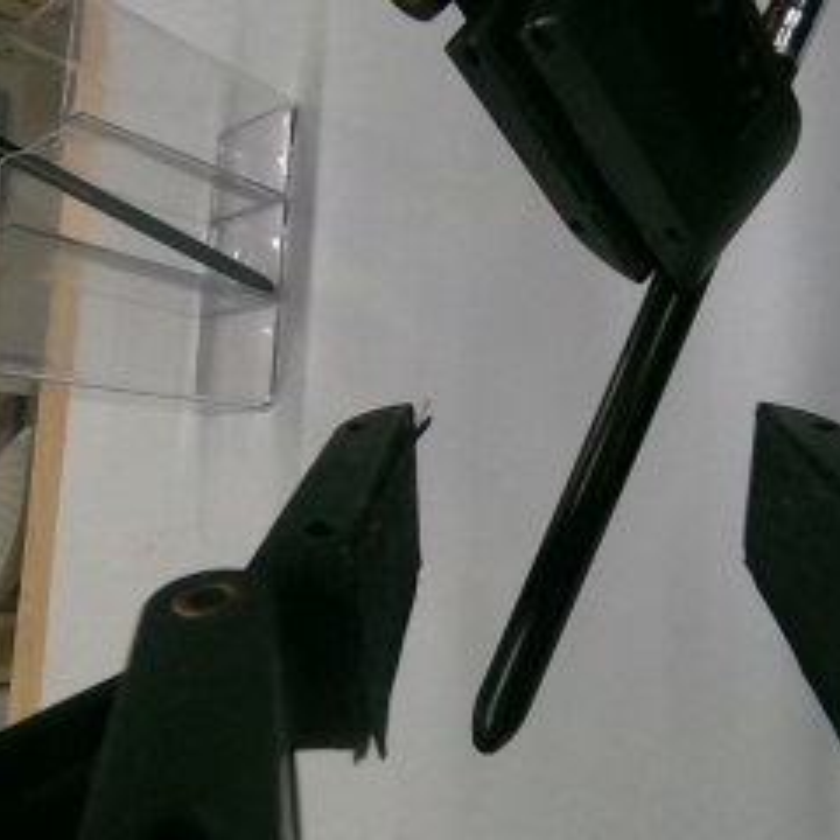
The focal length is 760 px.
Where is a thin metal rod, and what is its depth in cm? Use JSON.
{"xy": [670, 306], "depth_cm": 10.4}
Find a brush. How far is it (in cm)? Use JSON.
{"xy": [190, 253], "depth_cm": 26.6}
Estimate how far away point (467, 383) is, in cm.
23.5
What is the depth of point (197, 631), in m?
0.063
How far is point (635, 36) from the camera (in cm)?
8.0
